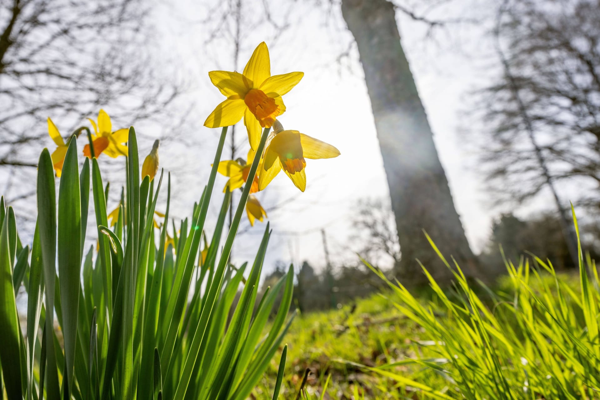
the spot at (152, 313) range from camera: 27cm.
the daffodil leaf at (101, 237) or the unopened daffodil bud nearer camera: The daffodil leaf.
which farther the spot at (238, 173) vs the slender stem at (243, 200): The spot at (238, 173).
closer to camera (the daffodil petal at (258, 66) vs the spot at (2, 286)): The spot at (2, 286).
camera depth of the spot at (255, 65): 25cm.
